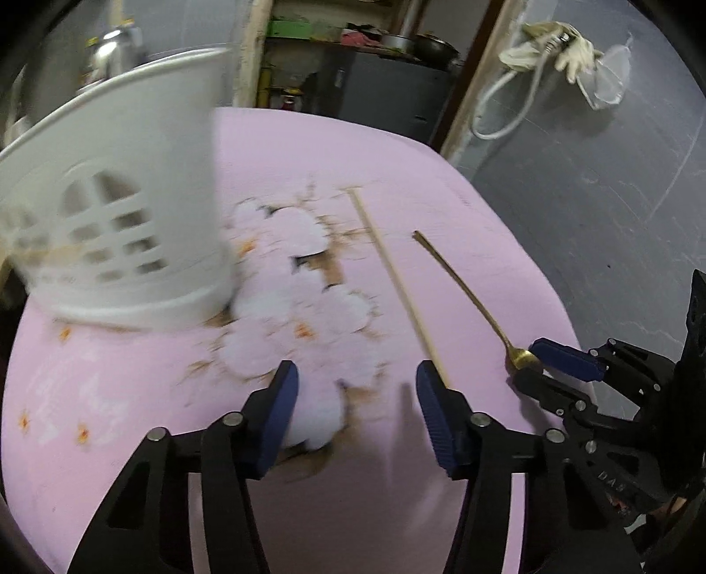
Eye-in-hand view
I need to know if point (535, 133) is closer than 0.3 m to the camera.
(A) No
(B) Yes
A
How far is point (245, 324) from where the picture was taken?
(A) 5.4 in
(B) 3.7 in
A
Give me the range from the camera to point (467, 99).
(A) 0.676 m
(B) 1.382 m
A
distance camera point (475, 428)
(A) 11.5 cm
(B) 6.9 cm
B
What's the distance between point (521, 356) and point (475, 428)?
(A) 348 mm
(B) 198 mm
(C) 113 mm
C
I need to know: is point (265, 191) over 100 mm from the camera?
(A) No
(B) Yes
B
